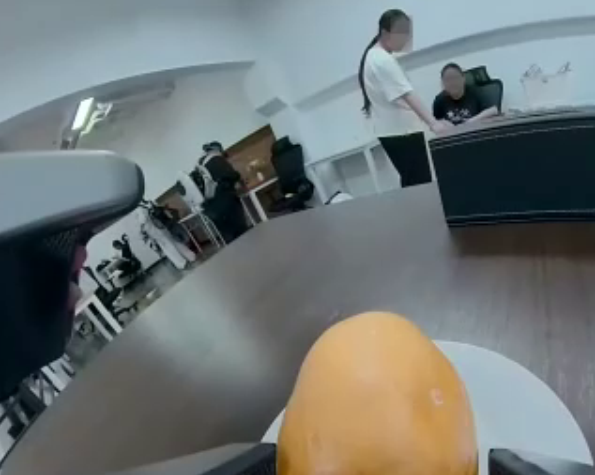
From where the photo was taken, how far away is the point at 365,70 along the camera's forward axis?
1879 mm

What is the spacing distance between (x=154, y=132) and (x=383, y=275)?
676.5 cm

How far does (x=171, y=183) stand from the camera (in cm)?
632.7

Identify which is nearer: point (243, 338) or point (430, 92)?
point (243, 338)

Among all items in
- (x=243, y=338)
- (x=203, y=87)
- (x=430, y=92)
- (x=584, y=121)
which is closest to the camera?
(x=584, y=121)

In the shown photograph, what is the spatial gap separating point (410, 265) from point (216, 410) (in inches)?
9.10

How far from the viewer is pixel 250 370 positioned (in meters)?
0.249

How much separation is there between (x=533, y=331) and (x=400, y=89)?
1984 mm

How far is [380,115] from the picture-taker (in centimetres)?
197.1

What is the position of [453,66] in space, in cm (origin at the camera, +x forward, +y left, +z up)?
(221.8, -124.7, 159.3)

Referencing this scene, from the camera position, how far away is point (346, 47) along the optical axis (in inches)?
129.53

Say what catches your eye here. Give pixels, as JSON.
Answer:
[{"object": "black box", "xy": [541, 162]}, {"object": "small white plate", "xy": [526, 395]}]

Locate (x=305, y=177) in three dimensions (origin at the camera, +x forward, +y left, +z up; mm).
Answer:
(4095, -91, 830)

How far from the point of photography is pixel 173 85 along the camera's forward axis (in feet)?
16.926

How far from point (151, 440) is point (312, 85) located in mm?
4148

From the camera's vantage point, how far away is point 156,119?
5750 millimetres

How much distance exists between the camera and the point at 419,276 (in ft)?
0.825

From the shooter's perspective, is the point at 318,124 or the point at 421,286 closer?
the point at 421,286
